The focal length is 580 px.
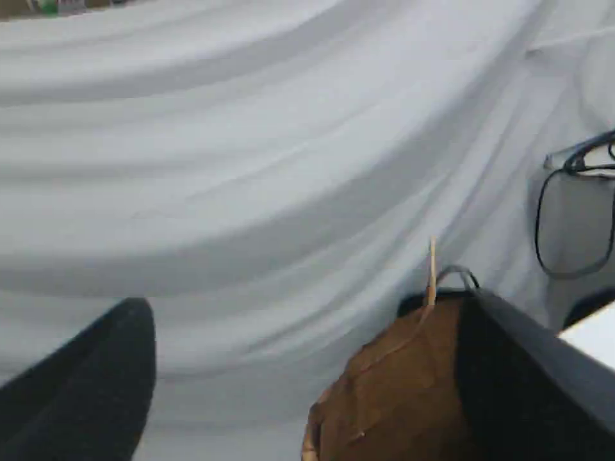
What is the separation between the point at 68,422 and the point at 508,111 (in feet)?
4.829

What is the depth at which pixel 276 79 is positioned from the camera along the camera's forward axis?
1065 millimetres

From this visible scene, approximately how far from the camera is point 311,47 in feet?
3.494

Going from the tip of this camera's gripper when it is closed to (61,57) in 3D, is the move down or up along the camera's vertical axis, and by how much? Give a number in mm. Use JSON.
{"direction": "up", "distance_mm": 292}

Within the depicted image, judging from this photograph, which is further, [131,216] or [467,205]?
[467,205]

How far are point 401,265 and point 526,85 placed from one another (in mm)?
540

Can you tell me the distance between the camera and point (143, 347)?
11.3 centimetres

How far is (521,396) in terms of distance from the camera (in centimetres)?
9.0

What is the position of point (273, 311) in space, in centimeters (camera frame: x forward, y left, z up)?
(128.4, 7.6, -17.8)

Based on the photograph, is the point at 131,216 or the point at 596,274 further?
the point at 596,274

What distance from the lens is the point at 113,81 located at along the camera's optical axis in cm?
92.4

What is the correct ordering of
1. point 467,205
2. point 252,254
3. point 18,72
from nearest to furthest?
1. point 18,72
2. point 252,254
3. point 467,205

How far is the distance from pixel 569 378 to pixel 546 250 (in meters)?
1.757

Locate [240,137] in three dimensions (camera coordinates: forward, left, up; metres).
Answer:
(1.061, 0.124, 0.172)

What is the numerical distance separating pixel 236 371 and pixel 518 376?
4.238ft

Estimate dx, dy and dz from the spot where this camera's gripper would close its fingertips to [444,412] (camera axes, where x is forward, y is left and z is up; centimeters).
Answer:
(33.4, -10.6, -11.7)

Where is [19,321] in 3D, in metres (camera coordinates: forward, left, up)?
(1.048, 0.521, -0.163)

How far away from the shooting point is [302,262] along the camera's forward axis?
49.23 inches

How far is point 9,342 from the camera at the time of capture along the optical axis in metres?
1.062

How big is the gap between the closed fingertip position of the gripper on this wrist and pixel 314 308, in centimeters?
121.2

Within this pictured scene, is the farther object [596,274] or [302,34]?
[596,274]

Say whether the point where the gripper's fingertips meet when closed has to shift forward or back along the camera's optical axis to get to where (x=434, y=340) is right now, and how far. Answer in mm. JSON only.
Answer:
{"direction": "forward", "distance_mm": 302}

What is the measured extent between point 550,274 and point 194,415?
1.113 m

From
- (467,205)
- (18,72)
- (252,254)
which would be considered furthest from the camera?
(467,205)

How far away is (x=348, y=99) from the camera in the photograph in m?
1.135

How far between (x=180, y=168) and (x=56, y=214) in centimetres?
22.3

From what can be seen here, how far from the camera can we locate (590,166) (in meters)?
1.487
